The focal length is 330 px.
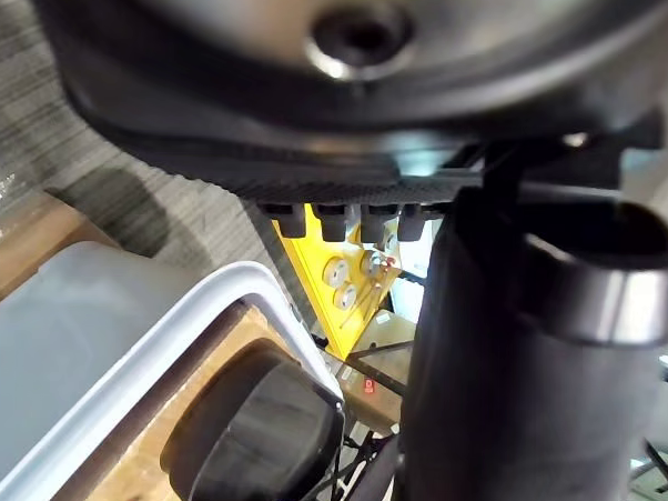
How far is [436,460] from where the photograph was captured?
6.1cm

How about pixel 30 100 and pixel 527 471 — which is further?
pixel 30 100

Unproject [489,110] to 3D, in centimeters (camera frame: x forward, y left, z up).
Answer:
(4.4, -2.1, 1.9)

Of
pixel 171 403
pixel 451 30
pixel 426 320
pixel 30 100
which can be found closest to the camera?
pixel 451 30

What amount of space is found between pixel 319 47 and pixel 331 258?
1082 mm

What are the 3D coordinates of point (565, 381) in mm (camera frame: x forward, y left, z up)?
(43, -32, -18)

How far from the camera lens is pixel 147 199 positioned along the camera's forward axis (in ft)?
2.565

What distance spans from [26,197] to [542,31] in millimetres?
709

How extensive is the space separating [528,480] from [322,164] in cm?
6.1

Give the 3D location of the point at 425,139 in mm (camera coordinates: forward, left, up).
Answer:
(48, -13, 16)

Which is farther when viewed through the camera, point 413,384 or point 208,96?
point 413,384

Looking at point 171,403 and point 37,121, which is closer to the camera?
point 171,403

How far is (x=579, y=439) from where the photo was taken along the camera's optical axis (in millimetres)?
45

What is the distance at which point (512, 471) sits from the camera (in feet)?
0.163

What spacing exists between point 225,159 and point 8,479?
12.37 inches

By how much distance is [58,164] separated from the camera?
0.630 m

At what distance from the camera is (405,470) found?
74 millimetres

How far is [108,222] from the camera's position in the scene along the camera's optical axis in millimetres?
726

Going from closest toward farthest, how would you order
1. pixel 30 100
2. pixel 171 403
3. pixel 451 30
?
pixel 451 30 < pixel 171 403 < pixel 30 100

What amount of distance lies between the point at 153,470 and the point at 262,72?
346mm

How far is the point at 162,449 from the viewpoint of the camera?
0.923 ft

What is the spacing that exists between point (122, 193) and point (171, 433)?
60.9cm

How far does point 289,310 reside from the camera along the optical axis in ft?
1.353
